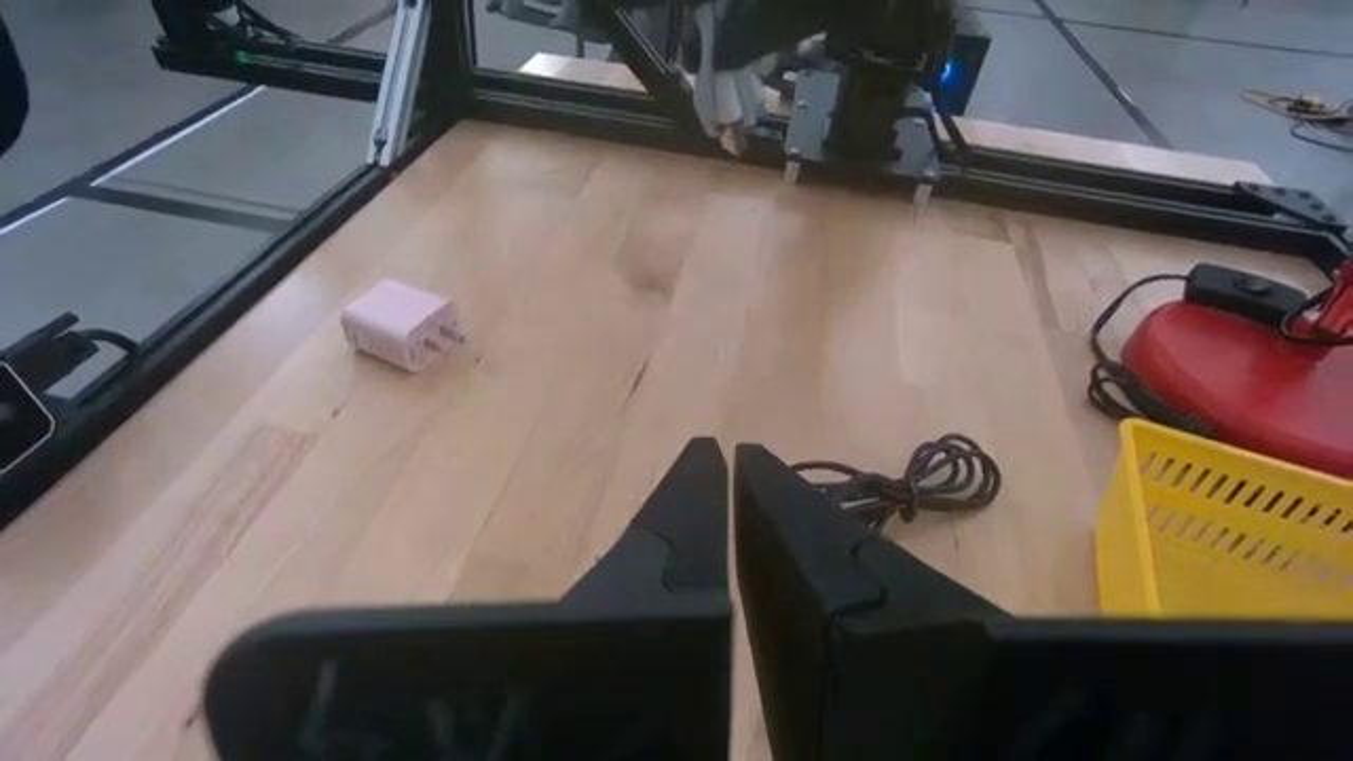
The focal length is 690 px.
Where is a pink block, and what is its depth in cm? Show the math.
Location: (404, 324)
Edge pixels: (350, 304), (461, 349)
Size in pixels = sqrt((461 - 350)^2 + (349 - 304)^2) = 120 px
Physical size ≈ 6.1 cm
Depth = focal length * physical size / size in pixels = 690 * 6.1 / 120 = 35.1 cm
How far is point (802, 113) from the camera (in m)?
0.584
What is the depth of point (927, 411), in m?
0.376
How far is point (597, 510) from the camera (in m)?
0.308
